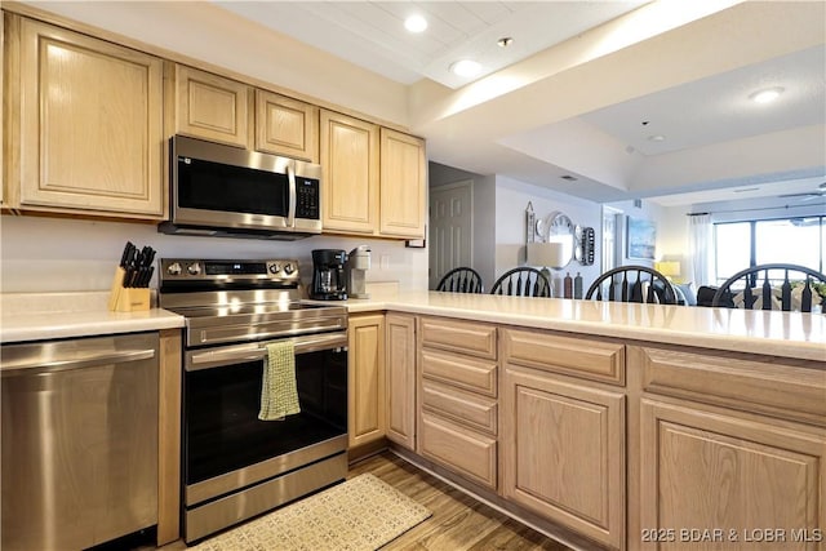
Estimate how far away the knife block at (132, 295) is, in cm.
179.1
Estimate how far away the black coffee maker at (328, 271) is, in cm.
242.6
